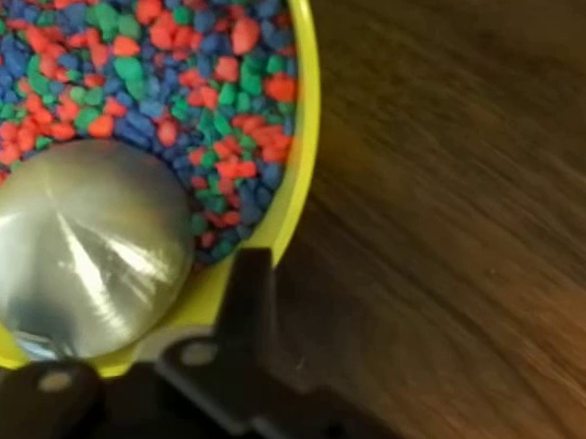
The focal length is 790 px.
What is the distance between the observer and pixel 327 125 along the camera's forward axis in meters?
0.26

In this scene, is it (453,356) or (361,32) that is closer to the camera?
(361,32)

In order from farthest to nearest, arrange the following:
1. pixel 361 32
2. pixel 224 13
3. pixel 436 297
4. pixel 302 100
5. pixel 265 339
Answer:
pixel 436 297, pixel 361 32, pixel 224 13, pixel 302 100, pixel 265 339

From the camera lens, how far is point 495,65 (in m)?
0.23

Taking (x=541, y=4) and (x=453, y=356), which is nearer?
(x=541, y=4)

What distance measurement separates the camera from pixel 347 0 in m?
0.24

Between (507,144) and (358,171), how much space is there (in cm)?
5.0

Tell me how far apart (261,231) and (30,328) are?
0.230 ft

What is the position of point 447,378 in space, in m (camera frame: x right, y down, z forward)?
(0.054, 0.056, 0.276)

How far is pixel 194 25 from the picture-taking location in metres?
0.21

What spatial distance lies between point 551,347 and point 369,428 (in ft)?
0.60

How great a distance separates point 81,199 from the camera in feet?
0.72

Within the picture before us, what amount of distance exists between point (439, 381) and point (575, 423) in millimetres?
47

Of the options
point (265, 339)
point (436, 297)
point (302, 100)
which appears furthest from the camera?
point (436, 297)

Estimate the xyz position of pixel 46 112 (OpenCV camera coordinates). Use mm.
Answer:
(-80, -35, 260)

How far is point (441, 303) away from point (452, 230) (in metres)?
0.03

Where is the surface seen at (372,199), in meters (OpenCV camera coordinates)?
(0.027, -0.007, 0.262)

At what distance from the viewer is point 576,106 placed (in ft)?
0.75

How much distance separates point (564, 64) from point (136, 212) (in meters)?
0.13

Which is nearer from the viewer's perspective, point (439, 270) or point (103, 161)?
point (103, 161)

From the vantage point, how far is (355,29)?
244 millimetres

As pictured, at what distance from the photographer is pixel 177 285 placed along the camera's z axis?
23.0 cm

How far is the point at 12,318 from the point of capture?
8.88 inches
